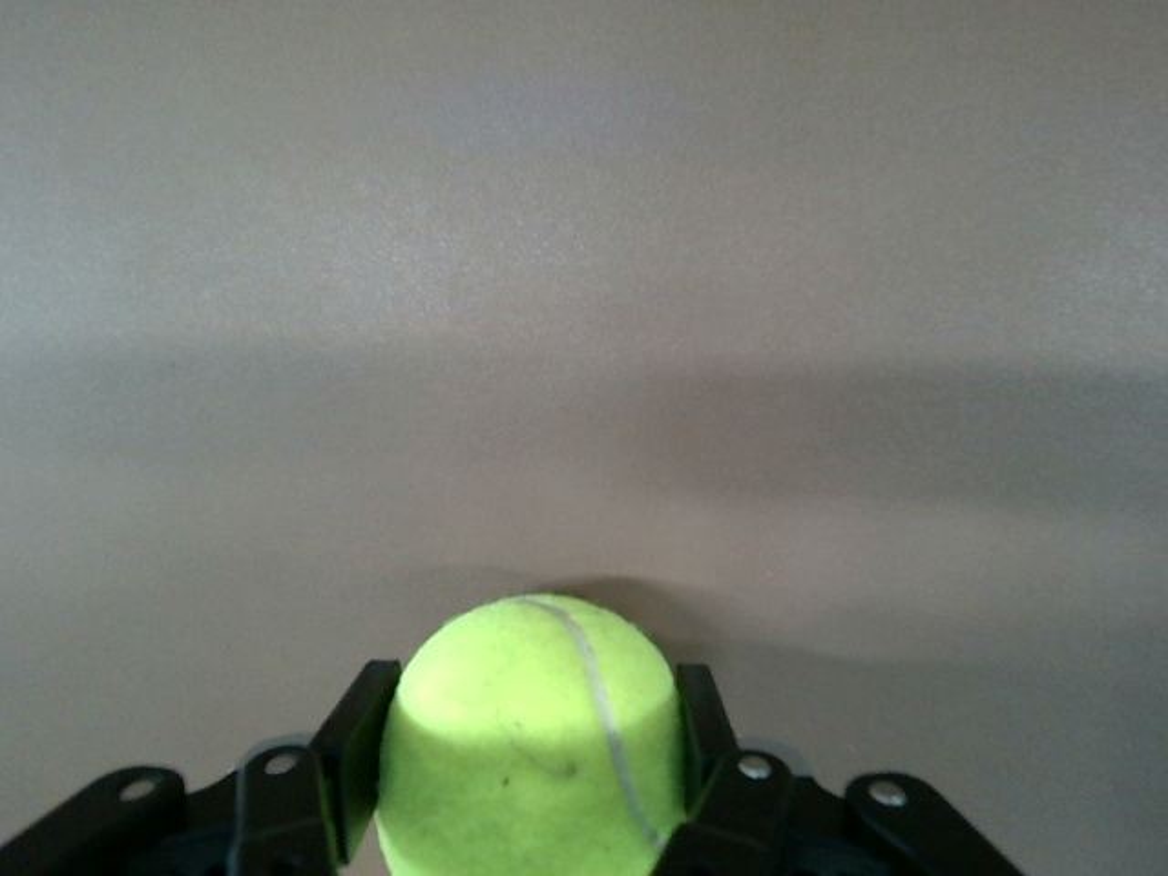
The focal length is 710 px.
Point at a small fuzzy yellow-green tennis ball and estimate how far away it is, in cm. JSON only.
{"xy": [533, 743], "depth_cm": 12.1}
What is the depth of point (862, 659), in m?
0.15
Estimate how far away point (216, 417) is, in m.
0.17
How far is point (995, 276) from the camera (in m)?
0.14
